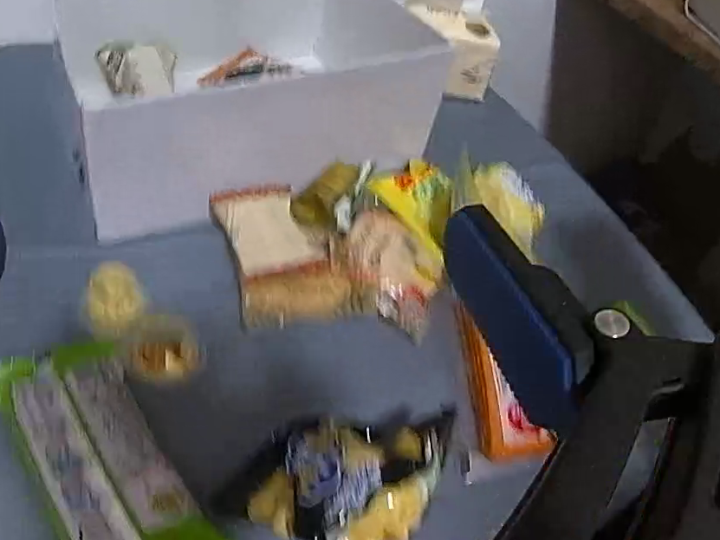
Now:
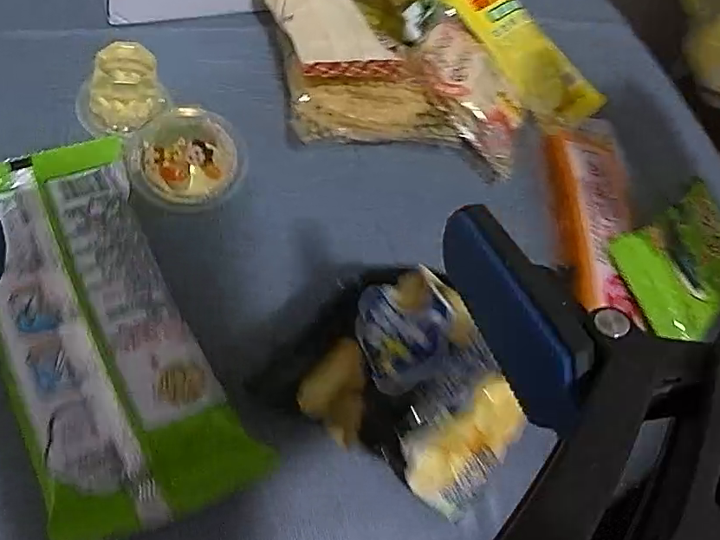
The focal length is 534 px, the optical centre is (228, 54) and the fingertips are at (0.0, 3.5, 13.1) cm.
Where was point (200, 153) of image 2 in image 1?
[172, 345]
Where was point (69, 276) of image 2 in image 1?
[86, 437]
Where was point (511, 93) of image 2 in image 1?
[429, 262]
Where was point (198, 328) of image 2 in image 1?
[179, 468]
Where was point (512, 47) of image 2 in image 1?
[432, 220]
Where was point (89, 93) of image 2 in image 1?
[88, 304]
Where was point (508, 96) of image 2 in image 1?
[425, 267]
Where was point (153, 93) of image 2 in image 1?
[136, 303]
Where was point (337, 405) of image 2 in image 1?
[276, 513]
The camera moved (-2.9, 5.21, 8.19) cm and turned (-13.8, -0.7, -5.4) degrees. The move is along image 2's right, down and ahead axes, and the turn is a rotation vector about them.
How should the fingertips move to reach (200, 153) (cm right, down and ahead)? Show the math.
Match in image 1: (172, 345)
Lens distortion: too large to triangulate
Depth ≈ 20.9 cm
Right of the camera = (x - centre x) * depth / focal length = (200 - 228) * 20.9 / 534 = -1.1 cm
Down from the camera = (y - centre y) * depth / focal length = (153 - 54) * 20.9 / 534 = 3.9 cm
Offset = (right, down, depth) - fingertips = (-1.1, 3.9, 20.9) - (0.0, 3.5, 13.1) = (-1.1, 0.4, 7.8) cm
Between the fingers? no
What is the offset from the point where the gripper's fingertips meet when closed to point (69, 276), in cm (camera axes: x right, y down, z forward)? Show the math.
Match in image 1: (86, 437)
Lens distortion: too large to triangulate
Depth ≈ 17.1 cm
Right of the camera ≈ -5.6 cm
Down from the camera ≈ 7.8 cm
Offset = (right, down, depth) - fingertips = (-5.6, 7.8, 17.1) - (0.0, 3.5, 13.1) = (-5.6, 4.3, 4.0) cm
Between the fingers? no
